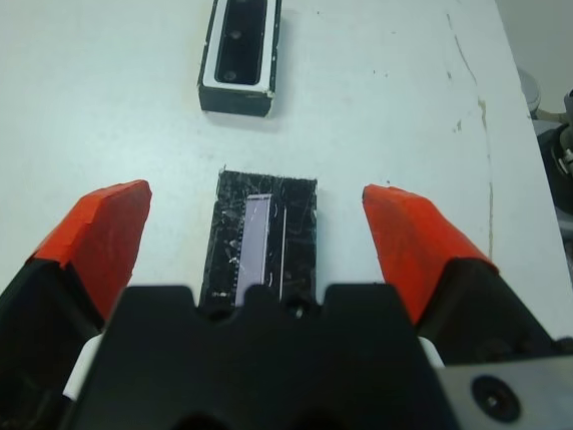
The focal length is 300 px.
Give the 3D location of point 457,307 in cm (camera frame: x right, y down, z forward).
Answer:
(4.2, 2.3, 7.8)

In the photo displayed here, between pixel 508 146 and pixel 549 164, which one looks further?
pixel 549 164

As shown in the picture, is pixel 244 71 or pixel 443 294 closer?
pixel 443 294

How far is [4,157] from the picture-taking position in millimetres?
171

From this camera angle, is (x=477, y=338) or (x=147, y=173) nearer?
(x=477, y=338)

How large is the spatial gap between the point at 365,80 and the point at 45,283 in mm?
236

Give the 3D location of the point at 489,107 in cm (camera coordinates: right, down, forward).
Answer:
(15.2, -8.1, 24.1)

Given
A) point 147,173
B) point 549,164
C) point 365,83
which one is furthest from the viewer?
point 549,164

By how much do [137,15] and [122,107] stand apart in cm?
9.2

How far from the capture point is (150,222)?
170mm

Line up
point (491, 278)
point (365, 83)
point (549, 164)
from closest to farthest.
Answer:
1. point (491, 278)
2. point (365, 83)
3. point (549, 164)

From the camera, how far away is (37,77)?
0.20 metres

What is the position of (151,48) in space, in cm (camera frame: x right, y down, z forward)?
(-10.1, -12.5, 21.9)

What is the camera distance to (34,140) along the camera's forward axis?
7.00 inches

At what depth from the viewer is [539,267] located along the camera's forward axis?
0.20 meters

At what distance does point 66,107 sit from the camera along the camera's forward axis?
190 millimetres

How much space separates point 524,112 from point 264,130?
201mm

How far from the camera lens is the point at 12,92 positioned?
189 millimetres

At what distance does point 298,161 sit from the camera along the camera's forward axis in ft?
0.65

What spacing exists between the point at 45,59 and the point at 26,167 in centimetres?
9.1

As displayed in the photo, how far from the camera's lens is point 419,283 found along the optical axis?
8.7cm

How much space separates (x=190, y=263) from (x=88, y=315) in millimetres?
88

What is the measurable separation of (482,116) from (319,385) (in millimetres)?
256
